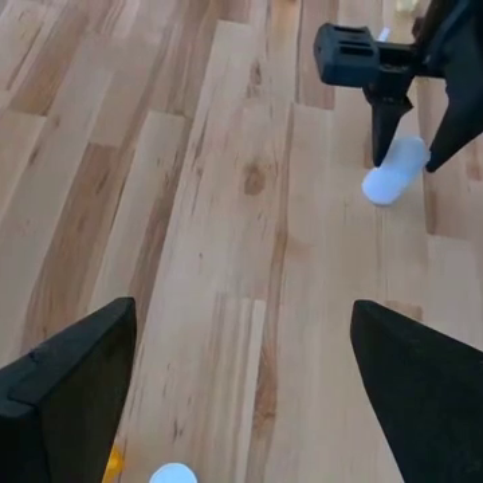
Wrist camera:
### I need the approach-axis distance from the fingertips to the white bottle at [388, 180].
around 10.3in

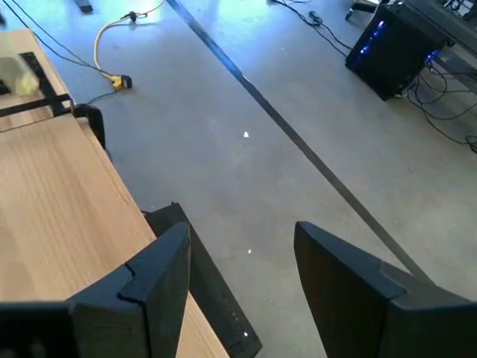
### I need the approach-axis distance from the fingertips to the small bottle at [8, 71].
around 8.2in

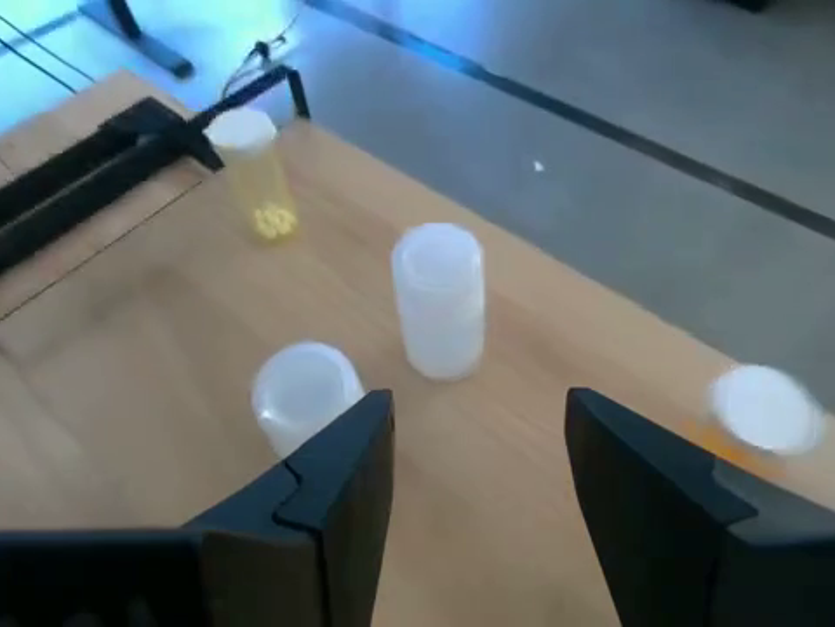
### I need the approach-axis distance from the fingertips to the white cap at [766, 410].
around 1.6in

